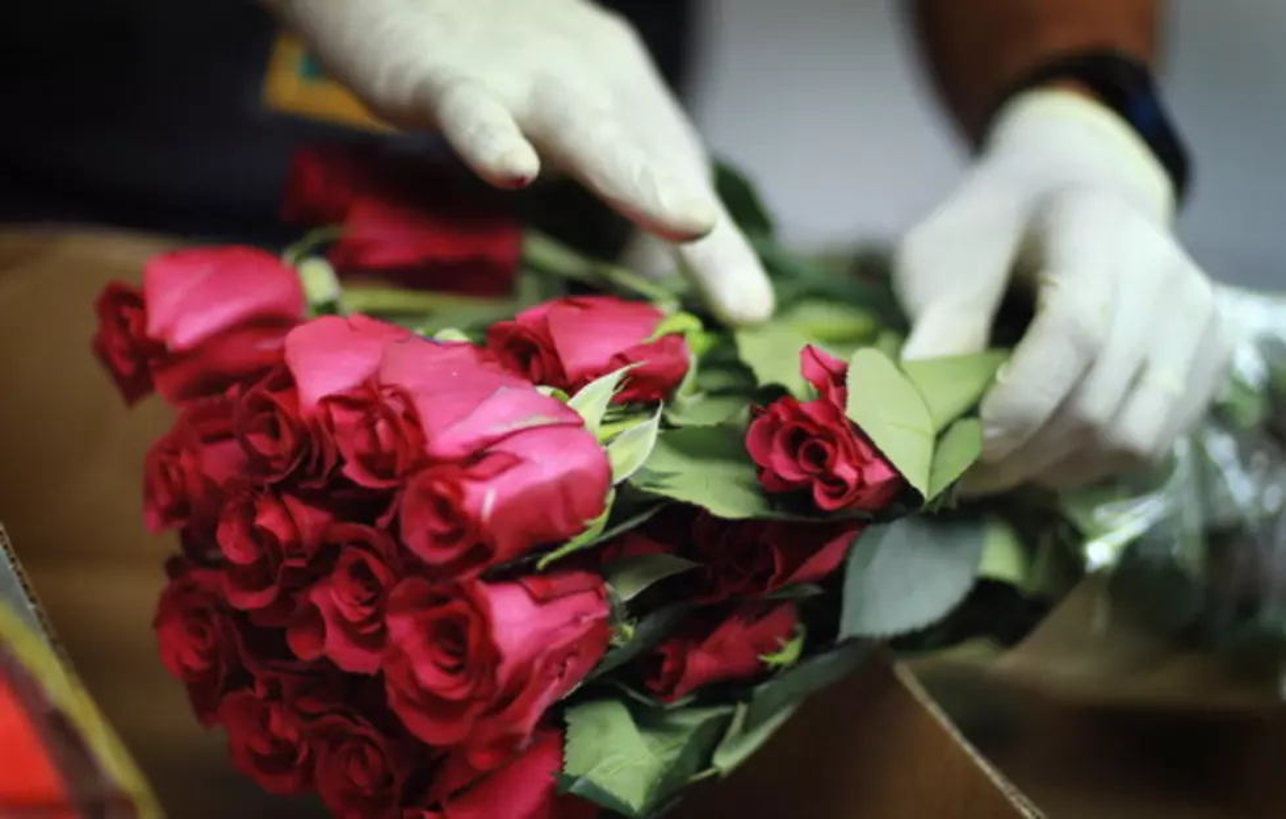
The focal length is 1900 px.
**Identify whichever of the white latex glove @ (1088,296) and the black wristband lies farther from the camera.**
The black wristband.

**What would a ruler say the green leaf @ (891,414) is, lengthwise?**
Around 5 centimeters.

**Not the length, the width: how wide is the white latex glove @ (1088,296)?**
Around 10 centimeters.

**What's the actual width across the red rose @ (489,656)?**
Around 4 centimeters.

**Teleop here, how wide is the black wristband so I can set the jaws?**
Around 2 centimeters.

